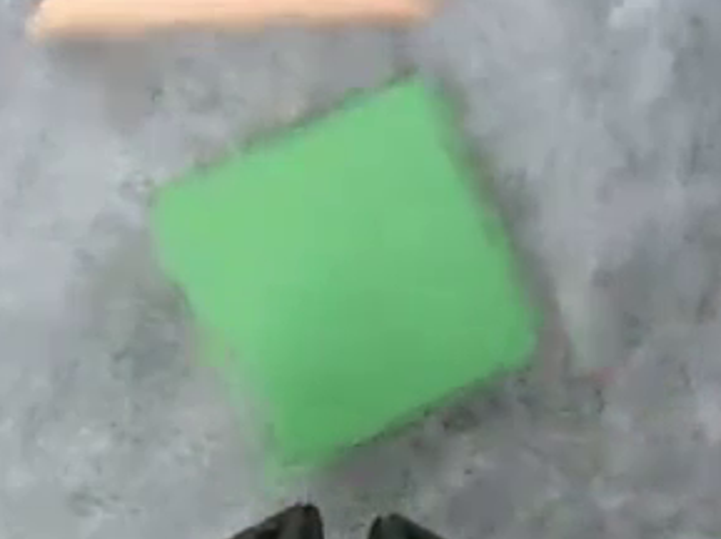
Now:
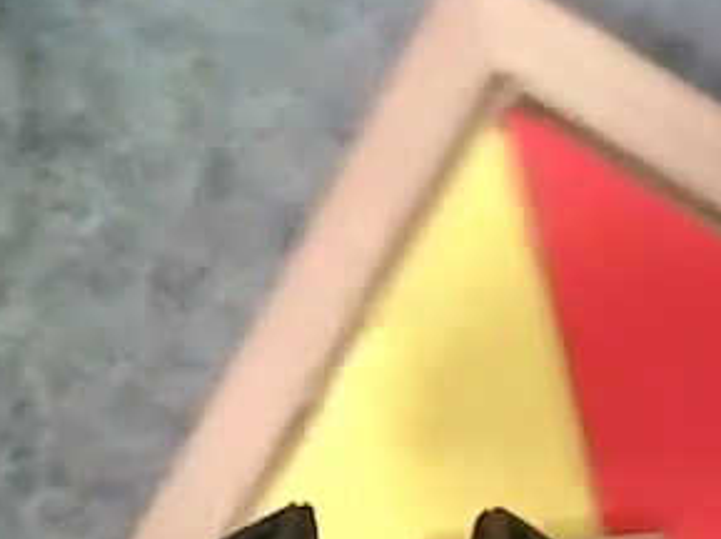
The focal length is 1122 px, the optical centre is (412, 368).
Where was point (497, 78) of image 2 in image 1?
out of view
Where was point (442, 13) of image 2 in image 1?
out of view
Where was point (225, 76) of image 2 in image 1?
out of view
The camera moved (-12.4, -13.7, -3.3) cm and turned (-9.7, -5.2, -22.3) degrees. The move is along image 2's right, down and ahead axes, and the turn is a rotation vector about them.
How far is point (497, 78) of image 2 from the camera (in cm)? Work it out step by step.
Same point in image 1: out of view, so can't triangulate
Depth ≈ 14.1 cm
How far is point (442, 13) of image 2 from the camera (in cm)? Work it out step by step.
Same point in image 1: out of view, so can't triangulate
Depth ≈ 14.1 cm
